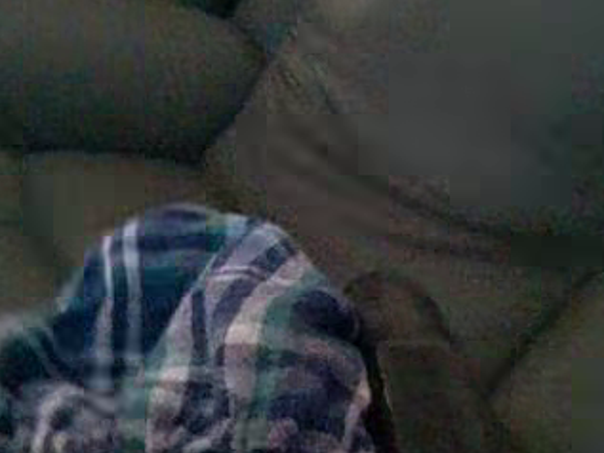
- depth from camera for the point at column 437, row 400
- 2.8 inches
- Could you estimate how much farther the point at column 202, row 263 is from the camera than the point at column 46, row 408?
- 1.1 inches
- Looking at this photo, would you say the point at column 63, row 145 is nearer to the camera than the point at column 214, row 284?
- No
- How far is the point at column 444, row 250 to the point at column 202, row 263?
- 29.4 inches
- How much distance separates the camera from the point at column 444, row 250?
- 32.7 inches
